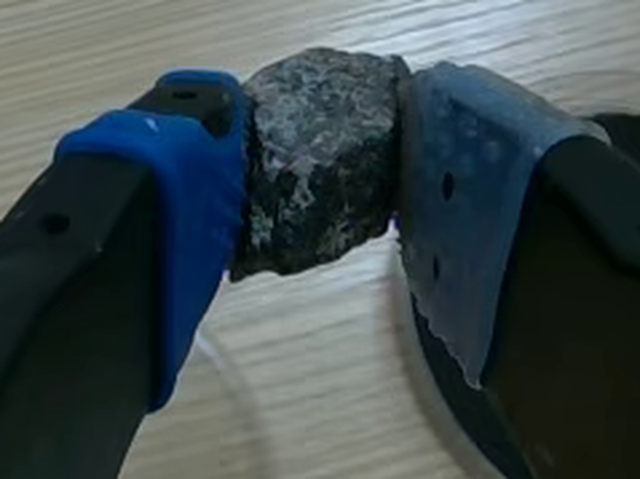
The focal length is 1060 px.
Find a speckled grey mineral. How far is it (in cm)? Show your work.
Pixel: (320, 159)
Edges: (312, 266), (328, 50)
Apparent size = √((328 - 312)² + (266 - 50)²) = 217 px
Actual size ≈ 2.8 cm
Distance from the camera = focal length × actual size / apparent size = 1060 × 2.8 / 217 = 13.7 cm
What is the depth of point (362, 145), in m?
0.131
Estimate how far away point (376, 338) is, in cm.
18.8
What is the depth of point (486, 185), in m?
0.117
